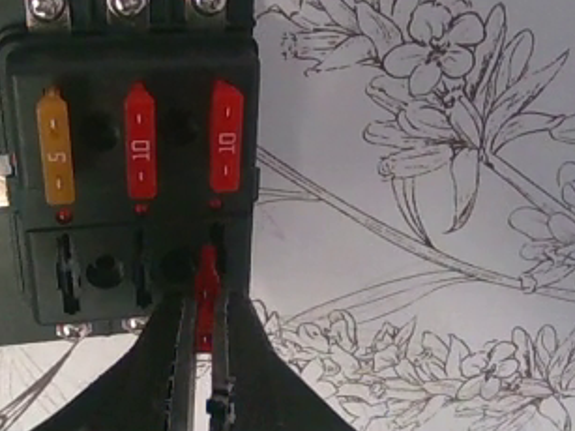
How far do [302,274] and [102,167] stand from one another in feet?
0.22

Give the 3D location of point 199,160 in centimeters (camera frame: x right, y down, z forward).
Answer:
(-1.7, -1.1, 14.1)

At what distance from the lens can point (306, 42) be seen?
159 millimetres

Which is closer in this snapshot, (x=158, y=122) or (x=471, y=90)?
(x=158, y=122)

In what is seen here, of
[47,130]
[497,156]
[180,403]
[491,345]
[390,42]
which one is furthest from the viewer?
[491,345]

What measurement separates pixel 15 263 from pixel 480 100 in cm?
11.3

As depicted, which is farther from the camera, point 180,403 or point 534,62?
point 534,62

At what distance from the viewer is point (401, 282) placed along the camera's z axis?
0.20m

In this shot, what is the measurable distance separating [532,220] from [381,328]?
0.05 metres

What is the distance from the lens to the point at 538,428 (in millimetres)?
241

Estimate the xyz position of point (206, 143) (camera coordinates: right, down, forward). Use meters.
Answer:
(-0.016, -0.014, 0.140)

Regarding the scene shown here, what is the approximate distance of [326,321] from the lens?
196mm

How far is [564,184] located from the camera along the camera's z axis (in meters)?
0.20

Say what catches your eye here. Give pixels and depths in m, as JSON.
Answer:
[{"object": "thin red fuse", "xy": [206, 289], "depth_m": 0.147}, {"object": "fuse box", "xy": [85, 167], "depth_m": 0.135}]

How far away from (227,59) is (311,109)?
36 millimetres

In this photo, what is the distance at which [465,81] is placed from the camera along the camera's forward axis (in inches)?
6.89

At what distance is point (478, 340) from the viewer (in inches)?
8.46

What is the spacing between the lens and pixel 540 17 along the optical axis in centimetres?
17.3
